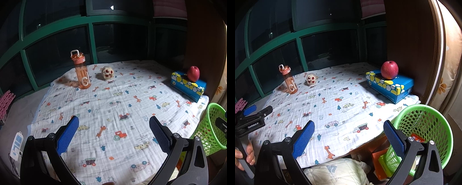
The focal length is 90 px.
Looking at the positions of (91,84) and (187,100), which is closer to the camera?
(187,100)

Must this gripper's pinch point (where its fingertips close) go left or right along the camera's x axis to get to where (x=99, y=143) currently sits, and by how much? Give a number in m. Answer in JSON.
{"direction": "left", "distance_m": 0.048}

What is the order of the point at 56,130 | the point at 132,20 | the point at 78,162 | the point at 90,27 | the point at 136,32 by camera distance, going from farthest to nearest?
the point at 136,32 > the point at 132,20 > the point at 90,27 > the point at 56,130 > the point at 78,162

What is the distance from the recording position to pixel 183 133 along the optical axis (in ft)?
0.715

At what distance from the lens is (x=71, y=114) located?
0.357 m

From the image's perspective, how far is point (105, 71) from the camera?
21.22 inches

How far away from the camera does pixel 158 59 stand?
0.834 meters

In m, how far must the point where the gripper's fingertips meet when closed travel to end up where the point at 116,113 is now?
0.225

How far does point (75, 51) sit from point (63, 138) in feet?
1.382

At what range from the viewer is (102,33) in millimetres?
585

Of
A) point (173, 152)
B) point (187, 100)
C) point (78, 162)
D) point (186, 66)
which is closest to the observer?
point (173, 152)

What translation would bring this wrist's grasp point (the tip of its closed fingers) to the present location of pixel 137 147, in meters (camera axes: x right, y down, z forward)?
(0.072, 0.137, 0.092)

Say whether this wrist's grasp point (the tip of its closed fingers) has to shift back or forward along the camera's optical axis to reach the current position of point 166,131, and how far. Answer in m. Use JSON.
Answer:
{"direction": "back", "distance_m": 0.059}

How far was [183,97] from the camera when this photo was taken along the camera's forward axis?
1.219 feet

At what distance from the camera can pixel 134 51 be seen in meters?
0.786

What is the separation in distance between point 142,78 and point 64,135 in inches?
22.16

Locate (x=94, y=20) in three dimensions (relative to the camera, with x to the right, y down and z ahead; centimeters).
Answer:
(-15.0, -52.9, 47.7)

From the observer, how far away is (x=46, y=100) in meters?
0.450

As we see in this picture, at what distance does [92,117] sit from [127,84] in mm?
285

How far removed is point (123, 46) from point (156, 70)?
35.8 centimetres

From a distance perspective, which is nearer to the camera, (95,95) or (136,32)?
(95,95)

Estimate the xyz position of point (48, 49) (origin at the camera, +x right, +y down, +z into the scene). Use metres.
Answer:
(-0.518, -0.329, 0.481)

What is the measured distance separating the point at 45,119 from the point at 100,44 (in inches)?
25.69

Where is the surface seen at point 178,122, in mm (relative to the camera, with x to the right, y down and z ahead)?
(254, 120, 261)

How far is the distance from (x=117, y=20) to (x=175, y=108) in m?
0.732

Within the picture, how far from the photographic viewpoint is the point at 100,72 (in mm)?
686

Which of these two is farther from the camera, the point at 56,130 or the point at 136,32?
the point at 136,32
